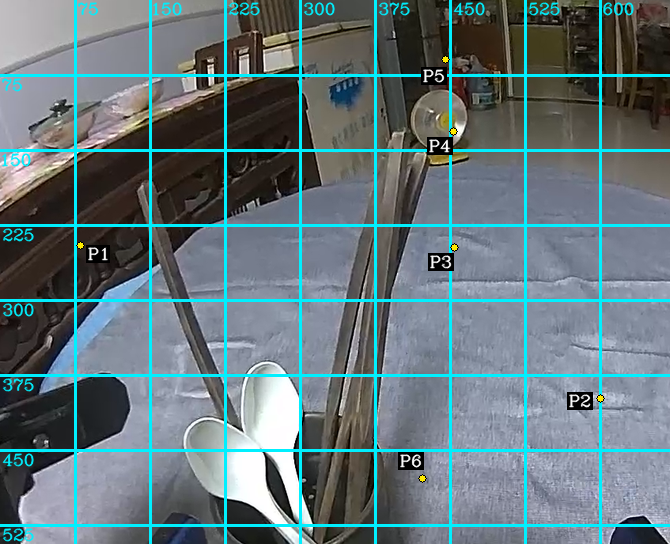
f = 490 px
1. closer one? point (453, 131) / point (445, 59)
Point (453, 131)
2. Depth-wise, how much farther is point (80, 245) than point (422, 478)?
0.352 meters
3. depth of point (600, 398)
0.325 meters
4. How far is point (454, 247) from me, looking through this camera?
0.591 meters
